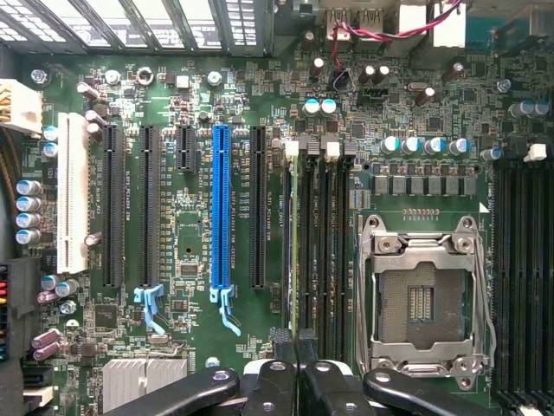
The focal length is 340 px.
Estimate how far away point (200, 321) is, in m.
0.198
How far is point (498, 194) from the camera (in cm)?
20.2
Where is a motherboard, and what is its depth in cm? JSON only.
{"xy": [228, 201], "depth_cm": 19.1}
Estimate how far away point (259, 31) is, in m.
0.172
